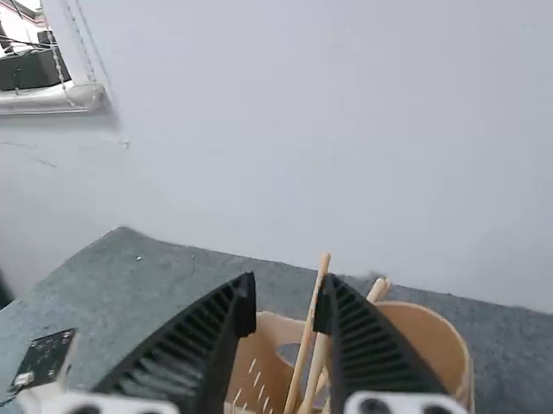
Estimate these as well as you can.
If you measured straight from the white wall seen at (328, 129) to point (299, 99) with a ruler, what would you get?
[A] 19 centimetres
[B] 5 centimetres
[C] 9 centimetres
B
What distance separates the white wall seen at (328, 129) from the camera?
[A] 45 centimetres
[B] 153 centimetres
[C] 24 centimetres
[D] 83 centimetres
A
What's the camera's distance to point (119, 65)?
[A] 85 centimetres
[B] 33 centimetres
[C] 135 centimetres
[D] 53 centimetres
D
Seen from the camera, which is farther off, point (23, 259) or point (214, 114)?
[A] point (214, 114)
[B] point (23, 259)
B
What is the Euclidean distance between point (23, 259) and point (432, 42)?
[A] 204 centimetres
[B] 113 centimetres
B
Please tell me whether point (123, 126) or point (432, 42) is farther from the camera.
[A] point (432, 42)
[B] point (123, 126)
B
Is point (299, 99) nearer than 80 centimetres to the camera or not?
[A] Yes
[B] No
A
